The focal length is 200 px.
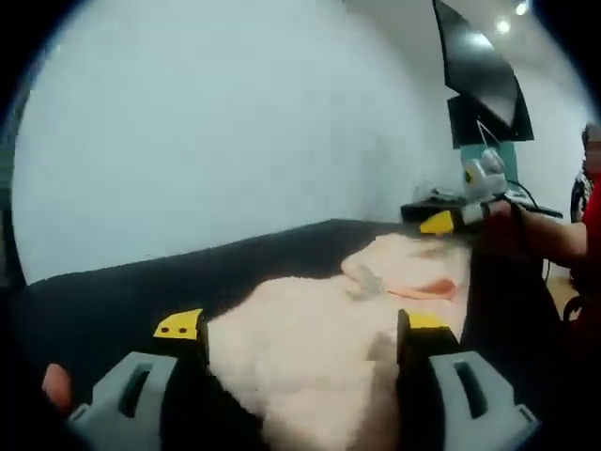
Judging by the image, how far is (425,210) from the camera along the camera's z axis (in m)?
1.149

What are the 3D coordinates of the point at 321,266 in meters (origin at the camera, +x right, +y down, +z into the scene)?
(0.026, 0.064, 0.321)

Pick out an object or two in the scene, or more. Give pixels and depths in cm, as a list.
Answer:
- pale wall (235,123): 50.7 cm

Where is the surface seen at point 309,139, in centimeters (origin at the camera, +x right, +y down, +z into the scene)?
(1.4, -33.0, 70.1)

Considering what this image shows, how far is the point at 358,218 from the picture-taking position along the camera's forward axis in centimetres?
94.5

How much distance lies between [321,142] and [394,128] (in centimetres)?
74.9

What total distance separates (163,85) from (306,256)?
0.587 m

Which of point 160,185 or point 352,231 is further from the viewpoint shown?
point 352,231

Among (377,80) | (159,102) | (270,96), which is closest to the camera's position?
(159,102)

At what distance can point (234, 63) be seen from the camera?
1.473ft

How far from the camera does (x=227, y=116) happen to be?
0.487 m

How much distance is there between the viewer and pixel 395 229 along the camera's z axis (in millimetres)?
545

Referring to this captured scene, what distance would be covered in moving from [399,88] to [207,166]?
1.573 m

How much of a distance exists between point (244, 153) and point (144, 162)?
29.7 centimetres

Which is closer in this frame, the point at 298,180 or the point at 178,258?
the point at 178,258

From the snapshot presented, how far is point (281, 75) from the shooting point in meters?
0.574

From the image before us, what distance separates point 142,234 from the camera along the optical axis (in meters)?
0.374

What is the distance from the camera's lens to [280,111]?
60.1 cm
